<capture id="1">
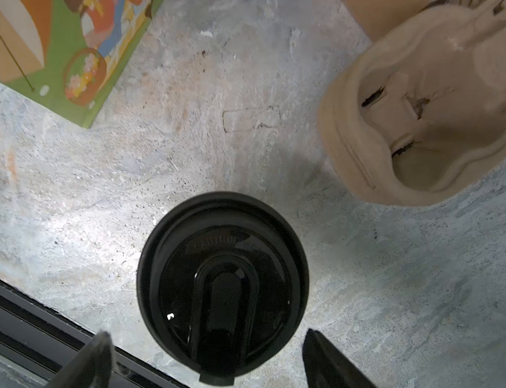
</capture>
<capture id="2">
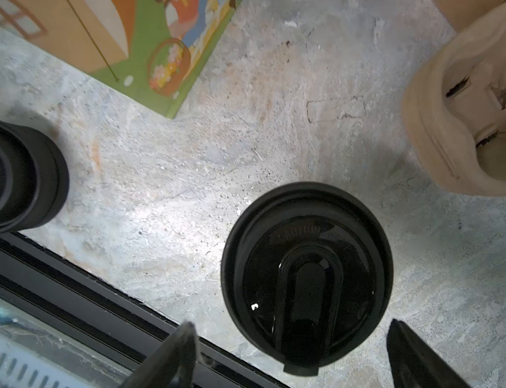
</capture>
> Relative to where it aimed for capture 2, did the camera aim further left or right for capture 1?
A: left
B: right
B
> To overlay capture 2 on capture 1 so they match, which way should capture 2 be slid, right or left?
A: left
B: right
A
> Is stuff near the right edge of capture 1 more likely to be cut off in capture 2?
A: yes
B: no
A
